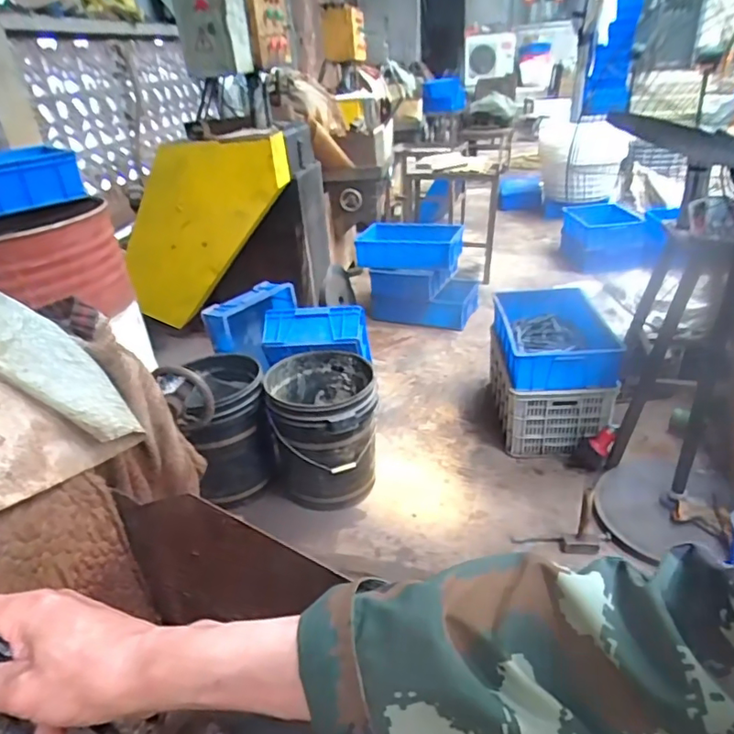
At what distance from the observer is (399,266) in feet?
9.46

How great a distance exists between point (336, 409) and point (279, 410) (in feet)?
0.58

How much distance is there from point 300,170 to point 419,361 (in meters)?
1.11

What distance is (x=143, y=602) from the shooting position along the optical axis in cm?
58.6

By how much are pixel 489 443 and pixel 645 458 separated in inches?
21.93

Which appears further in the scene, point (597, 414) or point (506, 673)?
point (597, 414)

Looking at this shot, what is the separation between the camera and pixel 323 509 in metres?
1.88

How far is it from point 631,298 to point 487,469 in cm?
92.3

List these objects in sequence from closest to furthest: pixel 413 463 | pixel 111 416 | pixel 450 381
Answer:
pixel 111 416, pixel 413 463, pixel 450 381

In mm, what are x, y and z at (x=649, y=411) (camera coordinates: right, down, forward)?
(1096, 175, 2162)

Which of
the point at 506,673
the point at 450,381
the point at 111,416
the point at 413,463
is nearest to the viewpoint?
the point at 506,673

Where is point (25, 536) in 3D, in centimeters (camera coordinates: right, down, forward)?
(-27.6, 13.7, 45.0)

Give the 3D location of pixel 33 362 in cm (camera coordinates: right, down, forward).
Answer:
(-29.4, -0.4, 49.0)

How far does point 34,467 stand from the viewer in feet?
1.51

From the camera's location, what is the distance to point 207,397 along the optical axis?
0.89m

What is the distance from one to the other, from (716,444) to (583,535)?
656 mm

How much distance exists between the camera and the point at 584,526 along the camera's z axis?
5.379ft

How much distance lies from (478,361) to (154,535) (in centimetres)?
240.2

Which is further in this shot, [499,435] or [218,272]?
[218,272]

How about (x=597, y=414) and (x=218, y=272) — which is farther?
(x=218, y=272)

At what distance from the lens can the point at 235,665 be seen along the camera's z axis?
0.986ft

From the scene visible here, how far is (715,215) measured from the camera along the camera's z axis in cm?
139.4

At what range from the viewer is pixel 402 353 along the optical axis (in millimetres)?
2864
